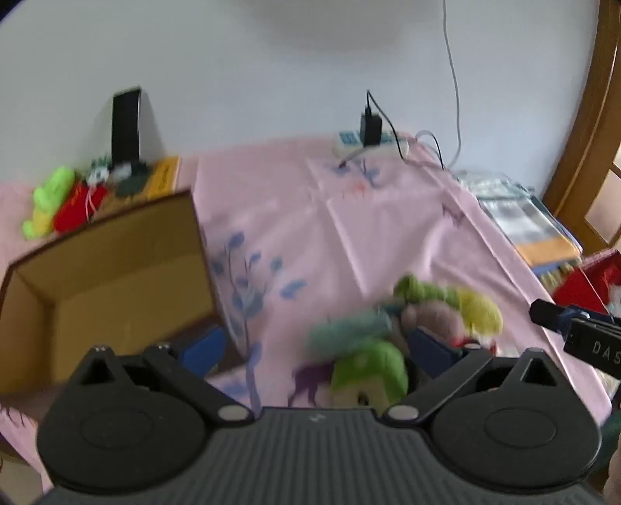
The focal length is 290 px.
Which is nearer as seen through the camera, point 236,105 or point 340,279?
point 340,279

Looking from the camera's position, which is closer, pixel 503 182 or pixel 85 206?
pixel 85 206

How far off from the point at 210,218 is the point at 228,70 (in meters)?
0.344

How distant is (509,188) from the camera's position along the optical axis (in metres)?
0.802

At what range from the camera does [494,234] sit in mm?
445

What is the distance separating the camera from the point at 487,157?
865mm

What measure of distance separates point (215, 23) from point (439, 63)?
22.32 inches

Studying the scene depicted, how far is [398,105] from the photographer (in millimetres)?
669

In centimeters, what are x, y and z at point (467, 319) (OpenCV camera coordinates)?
(16.7, 7.0, 29.4)

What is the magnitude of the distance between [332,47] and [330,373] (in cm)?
64.4

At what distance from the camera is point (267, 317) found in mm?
334

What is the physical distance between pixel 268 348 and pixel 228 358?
2.08 inches

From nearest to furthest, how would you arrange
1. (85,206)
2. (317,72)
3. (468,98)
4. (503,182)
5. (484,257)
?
(484,257), (85,206), (317,72), (468,98), (503,182)

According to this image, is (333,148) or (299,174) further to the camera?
(333,148)

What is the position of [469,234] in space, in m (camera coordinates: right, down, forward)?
(0.253, -0.040, 0.445)

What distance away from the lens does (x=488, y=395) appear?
0.060 metres

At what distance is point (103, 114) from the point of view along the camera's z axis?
0.461 metres

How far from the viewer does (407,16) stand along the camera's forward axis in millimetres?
493

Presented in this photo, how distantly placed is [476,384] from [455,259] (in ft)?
1.192

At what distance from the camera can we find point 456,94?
2.216ft

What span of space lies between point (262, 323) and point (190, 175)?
1.338ft

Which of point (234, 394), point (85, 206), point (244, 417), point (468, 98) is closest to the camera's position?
point (244, 417)

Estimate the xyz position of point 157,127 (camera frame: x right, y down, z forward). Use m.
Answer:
(-0.379, -0.304, 0.546)
